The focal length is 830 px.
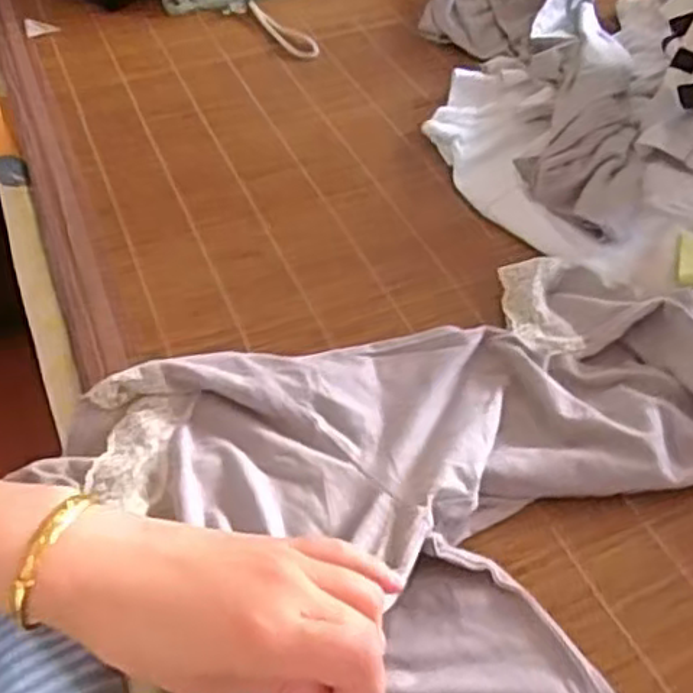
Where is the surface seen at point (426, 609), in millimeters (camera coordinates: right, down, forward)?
(40, 129, 430)

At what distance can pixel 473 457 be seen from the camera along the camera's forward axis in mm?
456

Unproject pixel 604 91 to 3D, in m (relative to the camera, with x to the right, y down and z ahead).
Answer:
(0.208, -0.206, 0.647)

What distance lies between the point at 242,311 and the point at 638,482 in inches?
10.98

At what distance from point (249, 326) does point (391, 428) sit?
13.7 cm

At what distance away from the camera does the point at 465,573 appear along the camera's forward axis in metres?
0.44

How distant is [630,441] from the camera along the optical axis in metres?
0.47

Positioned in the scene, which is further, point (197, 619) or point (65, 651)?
point (65, 651)

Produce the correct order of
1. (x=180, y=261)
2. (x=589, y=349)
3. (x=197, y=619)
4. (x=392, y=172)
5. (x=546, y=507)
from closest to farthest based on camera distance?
(x=197, y=619)
(x=546, y=507)
(x=589, y=349)
(x=180, y=261)
(x=392, y=172)

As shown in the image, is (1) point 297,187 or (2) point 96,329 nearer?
(2) point 96,329

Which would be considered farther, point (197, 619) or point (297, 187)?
point (297, 187)

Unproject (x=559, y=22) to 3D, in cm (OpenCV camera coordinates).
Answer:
(21.4, -32.7, 80.3)

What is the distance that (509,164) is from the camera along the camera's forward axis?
2.163 feet

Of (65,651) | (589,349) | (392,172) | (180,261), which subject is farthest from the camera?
(392,172)

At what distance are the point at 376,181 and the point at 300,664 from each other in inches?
17.16

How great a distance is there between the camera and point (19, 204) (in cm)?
66.9

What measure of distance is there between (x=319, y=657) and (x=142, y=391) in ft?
0.77

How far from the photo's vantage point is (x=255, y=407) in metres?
0.50

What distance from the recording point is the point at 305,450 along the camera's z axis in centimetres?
48.2

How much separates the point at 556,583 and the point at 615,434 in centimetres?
9.0

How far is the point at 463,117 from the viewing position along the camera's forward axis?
0.71m

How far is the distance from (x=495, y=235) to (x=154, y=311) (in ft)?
0.84

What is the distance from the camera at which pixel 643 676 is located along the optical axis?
41.1cm
